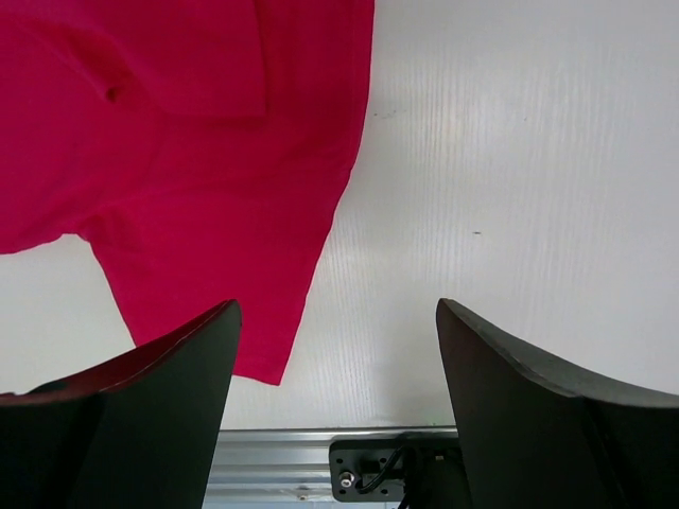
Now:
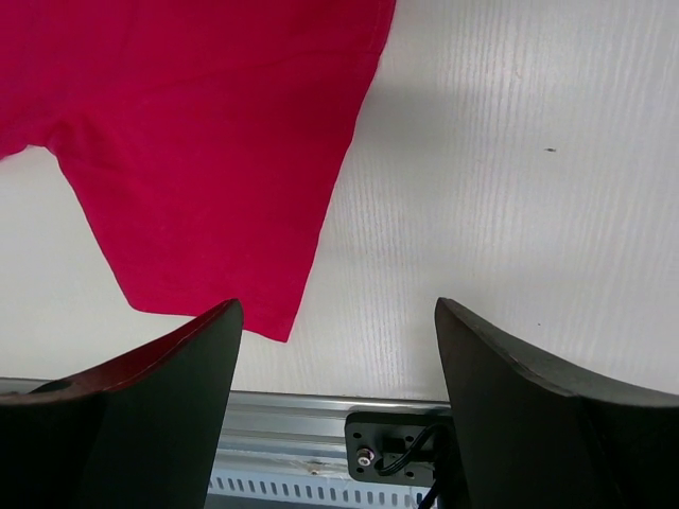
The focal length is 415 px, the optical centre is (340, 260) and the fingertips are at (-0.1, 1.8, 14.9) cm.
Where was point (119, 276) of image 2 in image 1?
[135, 337]
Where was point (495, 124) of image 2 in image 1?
[439, 195]
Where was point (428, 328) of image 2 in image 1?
[394, 366]
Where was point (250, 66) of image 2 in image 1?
[252, 176]
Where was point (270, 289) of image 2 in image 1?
[265, 342]
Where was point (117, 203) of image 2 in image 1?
[139, 278]
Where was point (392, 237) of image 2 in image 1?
[363, 297]
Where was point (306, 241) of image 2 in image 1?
[295, 303]
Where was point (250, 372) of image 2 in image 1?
[246, 413]
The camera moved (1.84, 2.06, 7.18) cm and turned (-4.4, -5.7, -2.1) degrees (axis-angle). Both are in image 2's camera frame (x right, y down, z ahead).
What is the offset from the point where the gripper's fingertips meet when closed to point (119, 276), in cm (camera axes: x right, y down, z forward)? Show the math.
Same point in image 1: (135, 337)
Lens distortion: small
With the camera's turn undone = (135, 337) rotated by (4.4, 5.7, 2.1) degrees = (184, 295)
Parallax in x = 184 - 119 = 65 px
Pixels from centre = 184 - 340 = -156 px
Depth = (focal length × move right - pixels from centre × move ahead) / parallax = (415 × 1.84 - (-156) × 7.18) / 65 = (763.6 - (-1120.08)) / 65 = 1883.68 / 65 = 29.0 cm
Right of the camera = (x - centre x) × depth / focal length = (119 - 340) × 29.0 / 415 = -15.4 cm
Down from the camera = (y - centre y) × depth / focal length = (276 - 260) × 29.0 / 415 = 1.1 cm
From the fingertips = (right, down, depth) - fingertips = (-15.4, 1.1, 29.0) - (-0.1, 1.8, 14.9) = (-15.3, -0.7, 14.1) cm
Is that point where the fingertips would close? no
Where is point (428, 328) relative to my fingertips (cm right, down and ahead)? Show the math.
Same point in image 1: (394, 366)
Lens distortion: small
With the camera's turn undone = (394, 366) rotated by (4.4, 5.7, 2.1) degrees = (432, 337)
Parallax in y = 337 - 328 = 9 px, too small to triangulate
Depth by eye ≈ 28.0 cm
Right of the camera = (x - centre x) × depth / focal length = (428 - 340) × 28.0 / 415 = 5.9 cm
Down from the camera = (y - centre y) × depth / focal length = (328 - 260) × 28.0 / 415 = 4.6 cm
From the fingertips = (right, down, depth) - fingertips = (5.9, 4.6, 28.0) - (-0.1, 1.8, 14.9) = (6.0, 2.8, 13.1) cm
Is that point where the fingertips would close? no
